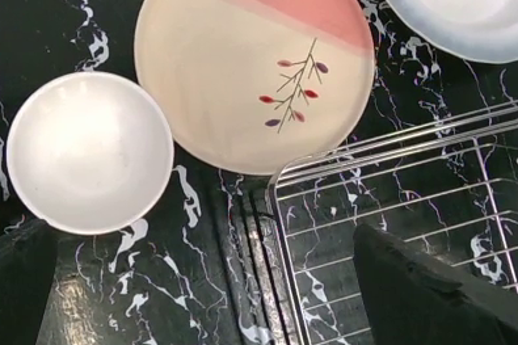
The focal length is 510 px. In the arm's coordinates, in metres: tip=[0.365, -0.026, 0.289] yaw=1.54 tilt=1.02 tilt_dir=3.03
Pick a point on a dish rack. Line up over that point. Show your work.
Dish rack: at (513, 190)
Where the gripper would land: (163, 234)
Gap right in the image ≈ 0.321 m
Gap up in the image ≈ 0.044 m
Image right, in the arm's axes = (cos(yaw), sin(yaw)) = (cos(1.54), sin(1.54)) = (0.031, 1.000)
Image up, in the arm's axes = (-sin(yaw), cos(yaw)) = (-1.000, 0.031)
Move = gap right × image right + gap up × image up = 0.321 × (0.031, 1.000) + 0.044 × (-1.000, 0.031) = (-0.034, 0.322) m
Target = tip + move = (0.365, -0.026) + (-0.034, 0.322) = (0.331, 0.296) m
Length of the move = √((-0.034)² + 0.322²) = 0.324 m
Lined up before the move (within 0.02 m)? 0.324 ≥ 0.02, so no
